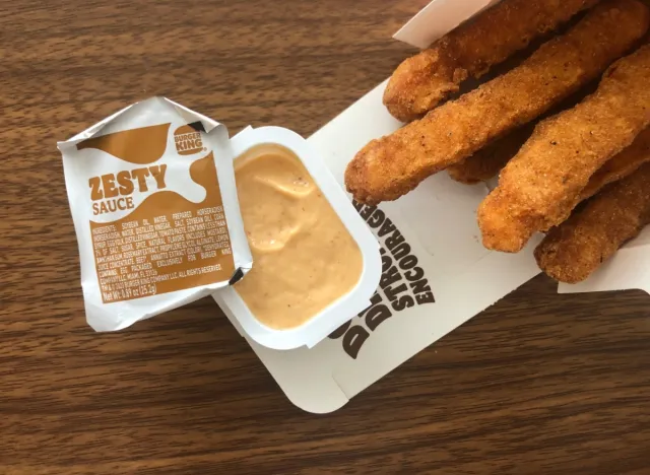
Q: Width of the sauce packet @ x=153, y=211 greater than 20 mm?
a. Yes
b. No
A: a
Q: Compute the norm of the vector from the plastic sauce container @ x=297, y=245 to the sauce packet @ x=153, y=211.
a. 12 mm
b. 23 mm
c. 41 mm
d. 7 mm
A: c
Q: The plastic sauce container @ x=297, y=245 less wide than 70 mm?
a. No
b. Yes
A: b
